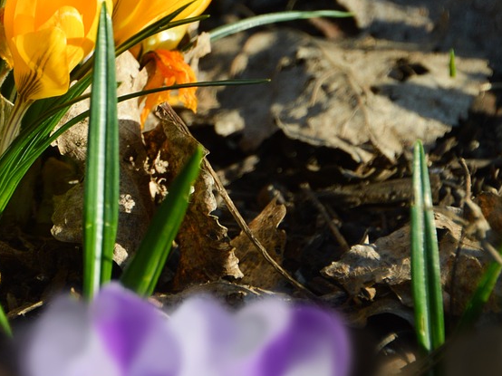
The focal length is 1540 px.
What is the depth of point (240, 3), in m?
0.52
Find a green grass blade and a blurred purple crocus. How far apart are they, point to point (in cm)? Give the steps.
Green grass blade: at (101, 165), depth: about 32.9 cm
Blurred purple crocus: at (184, 344), depth: about 27.3 cm
Offset in the image plane: about 3.0 cm
Depth offset = 32.9 - 27.3 = 5.6 cm
Straight-line distance = sqrt(offset in the image plane^2 + depth offset^2) = sqrt(3.0^2 + 5.6^2) = 6.4 cm
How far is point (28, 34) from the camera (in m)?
0.33
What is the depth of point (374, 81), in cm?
46.2
